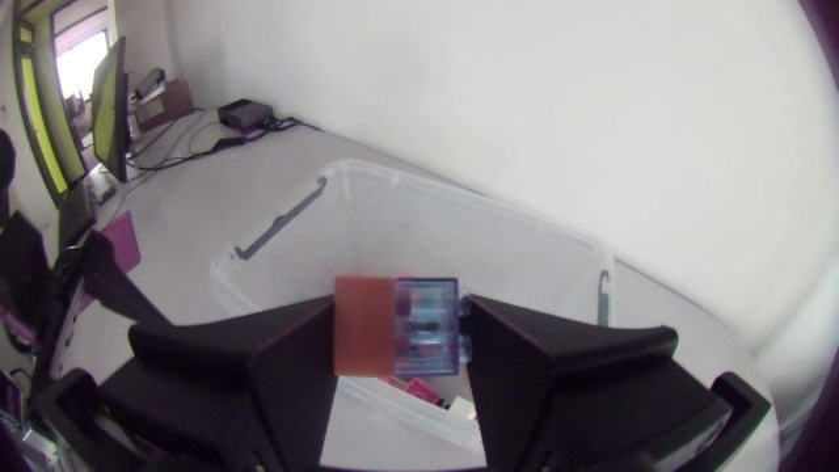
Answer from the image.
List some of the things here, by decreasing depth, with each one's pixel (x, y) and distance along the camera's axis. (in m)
- small black box: [240, 114]; 0.777 m
- clear plastic bin: [351, 216]; 0.326 m

